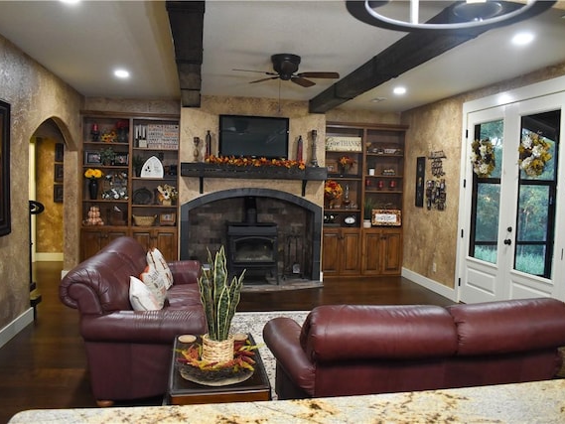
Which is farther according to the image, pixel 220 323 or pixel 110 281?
pixel 110 281

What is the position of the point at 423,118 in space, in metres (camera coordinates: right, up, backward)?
(2.14, 1.42, -7.12)

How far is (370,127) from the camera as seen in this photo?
24.7 ft

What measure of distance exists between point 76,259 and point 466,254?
5.38 m

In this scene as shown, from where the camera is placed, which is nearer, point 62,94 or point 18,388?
point 18,388

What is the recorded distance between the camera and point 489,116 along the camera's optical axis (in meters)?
5.50

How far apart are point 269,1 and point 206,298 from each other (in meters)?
2.06

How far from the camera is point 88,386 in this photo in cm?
342

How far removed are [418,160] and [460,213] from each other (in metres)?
1.51

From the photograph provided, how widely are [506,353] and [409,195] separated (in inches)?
216

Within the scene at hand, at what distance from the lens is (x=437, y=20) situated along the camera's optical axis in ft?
10.4

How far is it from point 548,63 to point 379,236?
3792 millimetres

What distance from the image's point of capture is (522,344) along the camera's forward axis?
2.18 meters

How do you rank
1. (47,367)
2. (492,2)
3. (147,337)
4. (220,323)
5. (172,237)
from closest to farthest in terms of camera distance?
1. (492,2)
2. (220,323)
3. (147,337)
4. (47,367)
5. (172,237)

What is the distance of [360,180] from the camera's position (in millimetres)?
7675

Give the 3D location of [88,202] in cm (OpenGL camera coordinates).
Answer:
(-296, 15, -728)

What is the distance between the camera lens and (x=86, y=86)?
20.8 ft

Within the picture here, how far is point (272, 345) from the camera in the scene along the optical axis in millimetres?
2543

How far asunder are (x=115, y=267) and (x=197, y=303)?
754mm

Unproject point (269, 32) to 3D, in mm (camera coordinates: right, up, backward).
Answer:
(-101, 1416, -3724)

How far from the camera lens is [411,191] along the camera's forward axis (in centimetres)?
751

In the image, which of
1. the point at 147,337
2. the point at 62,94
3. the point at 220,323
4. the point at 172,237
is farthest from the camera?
the point at 172,237

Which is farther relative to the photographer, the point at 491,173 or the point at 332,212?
the point at 332,212
